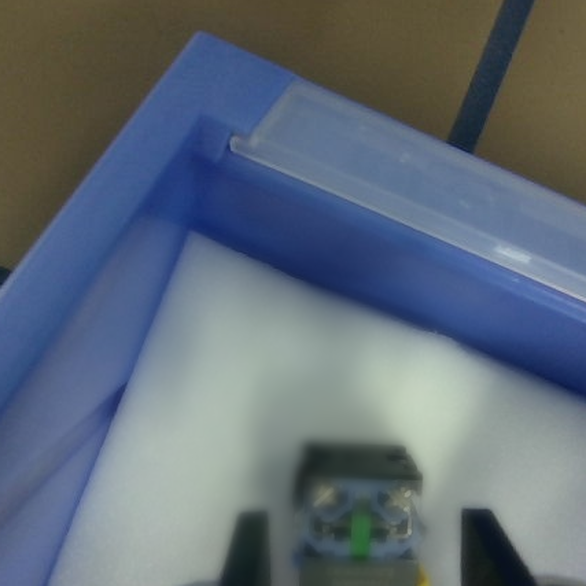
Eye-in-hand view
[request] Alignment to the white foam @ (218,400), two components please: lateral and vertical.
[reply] left: 4.3 centimeters and up: 2.7 centimeters
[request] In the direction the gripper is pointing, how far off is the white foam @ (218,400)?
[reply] 4.2 centimeters
